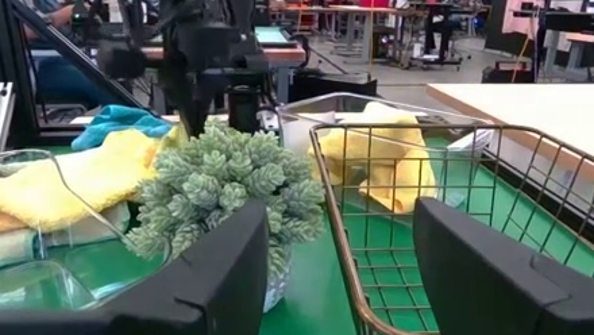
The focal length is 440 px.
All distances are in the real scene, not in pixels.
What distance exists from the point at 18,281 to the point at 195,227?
0.196 meters

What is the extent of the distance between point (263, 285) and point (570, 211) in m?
0.532

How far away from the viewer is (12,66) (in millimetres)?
689

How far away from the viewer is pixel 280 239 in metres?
0.299

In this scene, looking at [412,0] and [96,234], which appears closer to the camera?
[96,234]

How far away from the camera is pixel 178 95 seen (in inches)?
18.42

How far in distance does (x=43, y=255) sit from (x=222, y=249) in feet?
1.335

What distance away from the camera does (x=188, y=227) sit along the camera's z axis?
0.967 feet

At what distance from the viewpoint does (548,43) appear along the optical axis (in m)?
3.794

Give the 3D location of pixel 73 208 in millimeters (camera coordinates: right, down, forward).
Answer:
(-214, 39, 419)

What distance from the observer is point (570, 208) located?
1.671 ft

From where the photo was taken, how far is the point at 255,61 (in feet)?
1.768

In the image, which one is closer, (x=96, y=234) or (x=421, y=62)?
(x=96, y=234)

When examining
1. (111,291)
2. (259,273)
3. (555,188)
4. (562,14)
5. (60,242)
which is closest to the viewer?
(259,273)

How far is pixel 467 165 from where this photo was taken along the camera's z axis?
0.559 m

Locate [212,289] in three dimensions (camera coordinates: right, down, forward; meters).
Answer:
(-0.012, 0.018, 0.063)

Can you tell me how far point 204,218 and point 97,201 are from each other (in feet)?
0.620

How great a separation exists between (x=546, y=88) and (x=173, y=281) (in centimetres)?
131.7

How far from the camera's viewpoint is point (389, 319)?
1.136 ft

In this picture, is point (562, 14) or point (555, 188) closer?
point (555, 188)

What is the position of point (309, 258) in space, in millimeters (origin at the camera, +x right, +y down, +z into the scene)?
(12, 87, 421)

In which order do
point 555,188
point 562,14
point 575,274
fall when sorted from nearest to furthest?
point 575,274 < point 555,188 < point 562,14

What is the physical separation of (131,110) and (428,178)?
456 millimetres
